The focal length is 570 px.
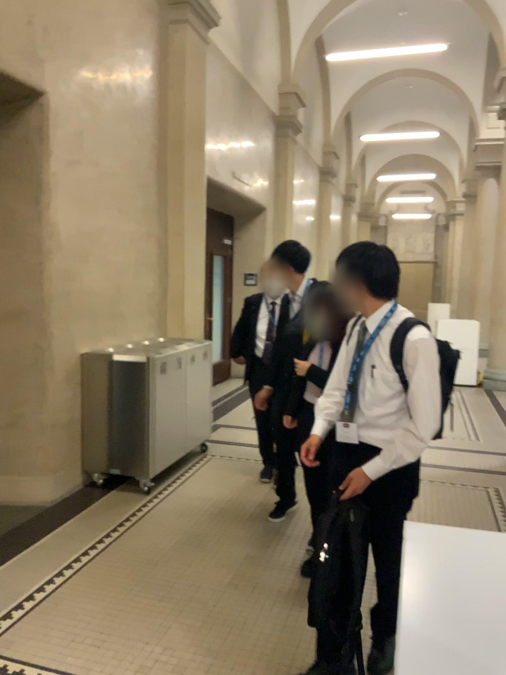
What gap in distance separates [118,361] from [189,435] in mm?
1184

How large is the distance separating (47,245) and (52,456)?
148 cm

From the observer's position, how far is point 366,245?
2085 millimetres

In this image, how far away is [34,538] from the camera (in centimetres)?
337

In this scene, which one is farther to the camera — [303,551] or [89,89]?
[89,89]

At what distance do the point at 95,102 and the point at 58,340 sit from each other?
5.89ft

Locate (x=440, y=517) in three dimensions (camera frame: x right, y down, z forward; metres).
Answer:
(1.26, 1.21, 3.82)

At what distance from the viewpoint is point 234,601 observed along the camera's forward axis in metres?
2.75

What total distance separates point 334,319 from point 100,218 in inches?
98.7

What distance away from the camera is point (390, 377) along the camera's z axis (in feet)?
6.81

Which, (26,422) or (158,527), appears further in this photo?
(26,422)

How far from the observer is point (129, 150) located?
478 cm

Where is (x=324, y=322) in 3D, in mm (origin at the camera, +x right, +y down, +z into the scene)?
(346, -75, 2746)

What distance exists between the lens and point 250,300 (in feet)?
14.4

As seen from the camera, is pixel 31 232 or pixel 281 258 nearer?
pixel 281 258

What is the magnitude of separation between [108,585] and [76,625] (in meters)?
0.33

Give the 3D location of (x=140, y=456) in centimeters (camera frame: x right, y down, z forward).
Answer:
(-81, 85, 408)

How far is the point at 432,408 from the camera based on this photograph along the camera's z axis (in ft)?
6.53

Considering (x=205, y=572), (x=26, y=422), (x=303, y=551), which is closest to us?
(x=205, y=572)

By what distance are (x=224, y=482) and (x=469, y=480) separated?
6.19 feet

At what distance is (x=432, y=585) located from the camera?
1062 mm

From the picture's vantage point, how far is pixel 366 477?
6.58ft

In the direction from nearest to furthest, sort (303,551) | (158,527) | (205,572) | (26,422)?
(205,572)
(303,551)
(158,527)
(26,422)
